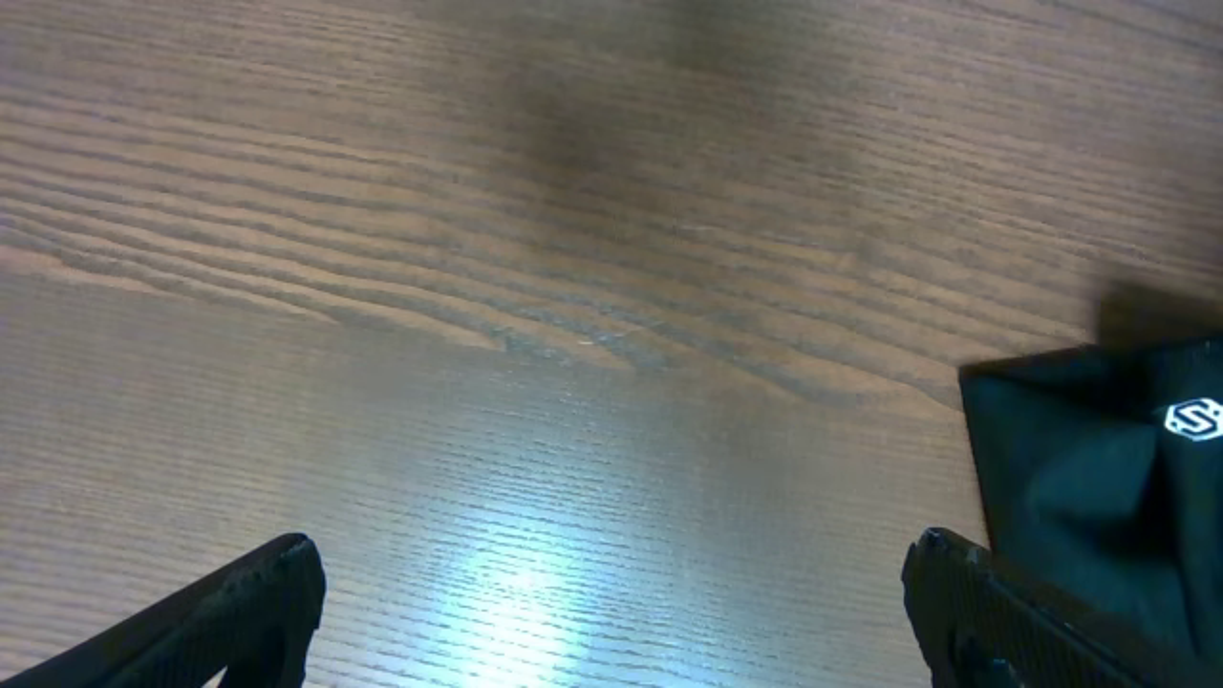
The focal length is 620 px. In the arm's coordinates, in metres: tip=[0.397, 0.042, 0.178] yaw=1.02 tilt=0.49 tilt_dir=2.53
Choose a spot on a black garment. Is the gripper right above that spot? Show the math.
Black garment: pixel (1101, 486)
Going straight down, the gripper lands at: (599, 433)
Gap right in the picture ≈ 0.203 m
Gap up in the picture ≈ -0.015 m
Picture right, in the arm's axes = (cos(yaw), sin(yaw)) = (cos(1.02), sin(1.02)) = (0.523, 0.852)
Picture up, in the arm's axes = (-sin(yaw), cos(yaw)) = (-0.852, 0.523)
Move = gap right · picture right + gap up · picture up = 0.203 · (0.523, 0.852) + (-0.015) · (-0.852, 0.523) = (0.119, 0.165) m
Target = tip + move = (0.397, 0.042) + (0.119, 0.165) = (0.516, 0.207) m
Distance to move = √(0.119² + 0.165²) = 0.203 m
Lined up (within 0.02 m)? 0.203 ≥ 0.02, so no
